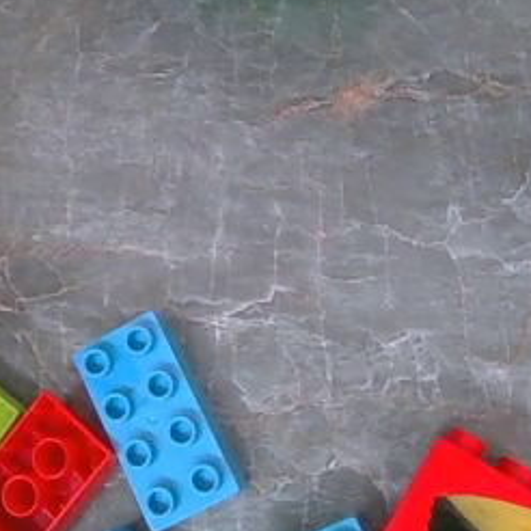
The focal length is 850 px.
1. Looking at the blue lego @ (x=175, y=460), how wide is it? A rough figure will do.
I'd put it at 3 centimetres.
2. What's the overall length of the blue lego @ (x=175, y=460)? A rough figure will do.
I'd put the blue lego @ (x=175, y=460) at 6 centimetres.
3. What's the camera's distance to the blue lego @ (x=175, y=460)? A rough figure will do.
About 27 centimetres from the camera.
